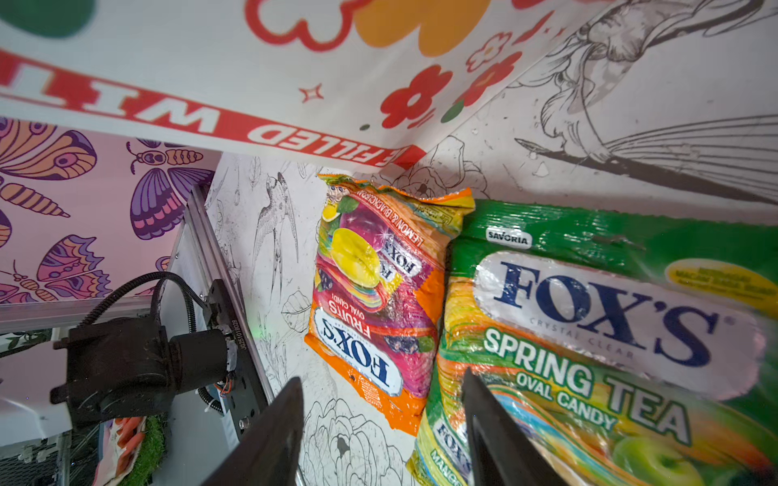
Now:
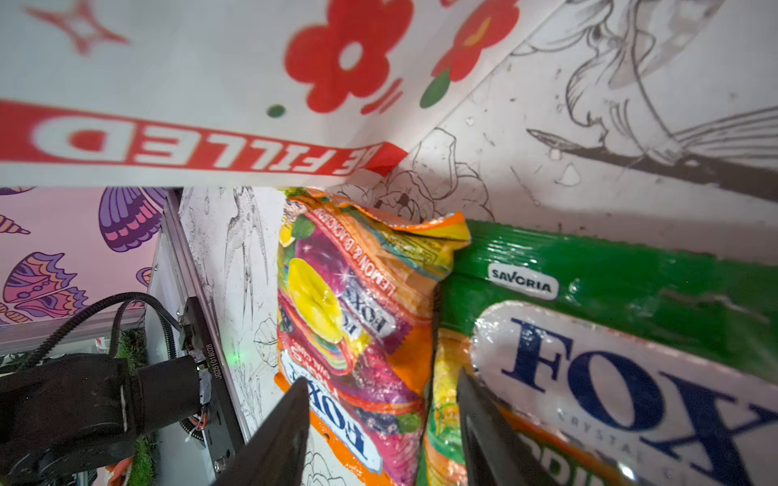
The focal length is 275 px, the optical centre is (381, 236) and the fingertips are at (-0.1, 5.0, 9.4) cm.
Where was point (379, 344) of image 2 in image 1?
[408, 282]
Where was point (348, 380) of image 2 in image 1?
[381, 315]
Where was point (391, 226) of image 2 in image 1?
[420, 199]
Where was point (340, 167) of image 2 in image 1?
[381, 161]
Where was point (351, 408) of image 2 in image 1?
[380, 340]
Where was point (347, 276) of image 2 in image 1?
[386, 235]
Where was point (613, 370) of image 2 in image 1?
[563, 286]
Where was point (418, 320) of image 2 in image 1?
[437, 264]
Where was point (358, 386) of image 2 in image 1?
[389, 318]
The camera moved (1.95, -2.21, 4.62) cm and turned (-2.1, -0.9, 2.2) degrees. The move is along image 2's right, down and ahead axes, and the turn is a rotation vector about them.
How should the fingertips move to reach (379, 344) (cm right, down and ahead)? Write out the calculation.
Match in image 1: (408, 282)
Lens distortion: small
With the camera's turn undone = (408, 282) rotated by (2.1, 0.9, -2.2) degrees = (414, 271)
Shift in y = 271 - 344 = -73 px
Pixels from centre = 271 - 236 = 35 px
Depth = (focal length * move down - pixels from centre * move ahead) / shift = (275 * (-2.21) - 35 * 4.62) / (-73) = (-607.75 - 161.7) / (-73) = -769.45 / (-73) = 10.5 cm
Right of the camera ≈ -0.1 cm
Down from the camera ≈ 3.9 cm
From the fingertips = (right, down, depth) - fingertips = (-0.1, 3.9, 10.5) - (-0.1, 5.0, 9.4) = (0.0, -1.1, 1.1) cm
Would the fingertips close on that exact spot? maybe
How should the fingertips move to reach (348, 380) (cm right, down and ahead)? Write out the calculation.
Match in image 1: (381, 315)
Lens distortion: small
With the camera's turn undone = (381, 315) rotated by (2.1, 0.9, -2.2) degrees = (388, 304)
Shift in y = 304 - 380 = -76 px
Pixels from centre = 304 - 236 = 68 px
Depth = (focal length * move down - pixels from centre * move ahead) / shift = (275 * (-2.21) - 68 * 4.62) / (-76) = (-607.75 - 314.16) / (-76) = -921.91 / (-76) = 12.1 cm
Right of the camera ≈ -1.5 cm
Down from the camera ≈ 6.0 cm
From the fingertips = (right, down, depth) - fingertips = (-1.5, 6.0, 12.1) - (-0.1, 5.0, 9.4) = (-1.4, 1.0, 2.7) cm
Would the fingertips close on that exact spot? no
